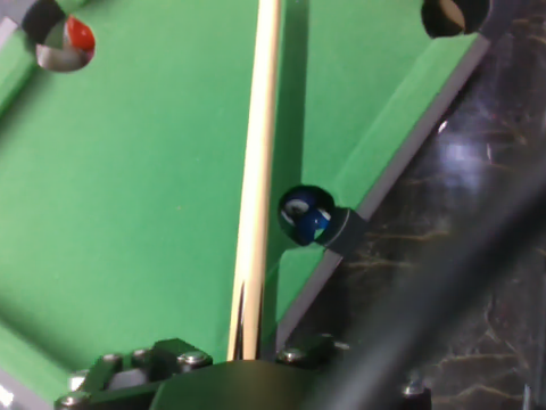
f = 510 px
Does the spot at (309, 222) fall at a range of less than 10 centimetres from the camera? Reply YES or NO.
Answer:
NO
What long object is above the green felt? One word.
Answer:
Cue
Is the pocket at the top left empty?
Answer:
No, there is something red and white in it.
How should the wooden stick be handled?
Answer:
Gently, without bending it.
Please report the distance between the lens and the surface at (87, 50). Give it in cm. Roughly is fine. Write numbers in words.
Answer:
Thirty-two centimetres
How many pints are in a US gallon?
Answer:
Eight pints.
Along the viewing direction, how far away is the red pool ball at (80, 37) (cm)? Roughly is fine. Write numbers in words.
Answer:
Thirty-one centimetres
